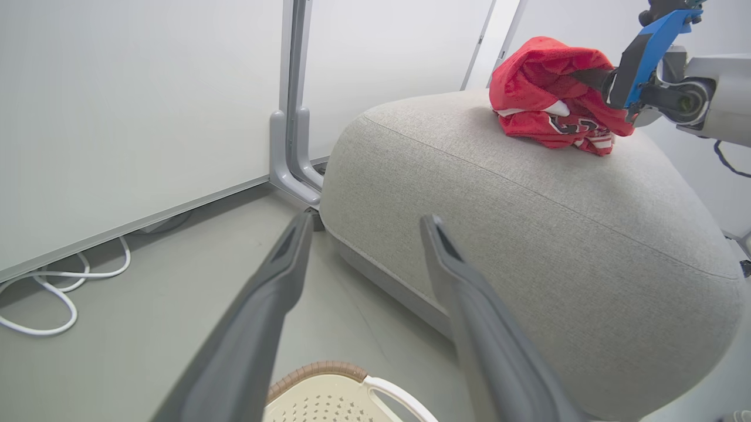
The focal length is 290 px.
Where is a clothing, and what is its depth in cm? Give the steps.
Location: (545, 88)
Endpoints: (551, 148), (577, 47)
Size in the image = sqrt((577 - 551)^2 + (148 - 47)^2) = 104 px
Actual size: about 12.9 cm
Depth = focal length * actual size / size in the image = 290 * 12.9 / 104 = 36.0 cm
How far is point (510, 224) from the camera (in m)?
0.331
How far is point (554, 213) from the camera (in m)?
0.314
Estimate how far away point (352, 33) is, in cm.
71.8
